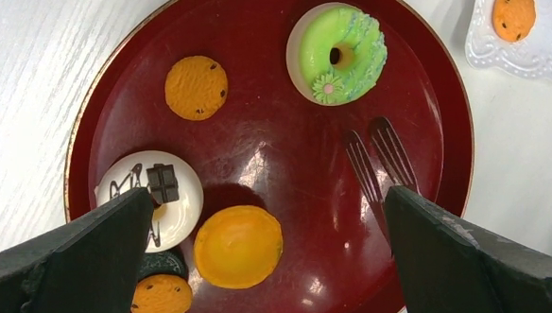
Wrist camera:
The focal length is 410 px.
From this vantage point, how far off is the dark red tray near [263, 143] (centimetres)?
30.0 centimetres
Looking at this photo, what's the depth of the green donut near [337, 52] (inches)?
11.2 inches
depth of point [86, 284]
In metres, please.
0.096 metres
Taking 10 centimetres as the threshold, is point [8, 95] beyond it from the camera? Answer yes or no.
yes
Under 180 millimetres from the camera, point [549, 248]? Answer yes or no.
no
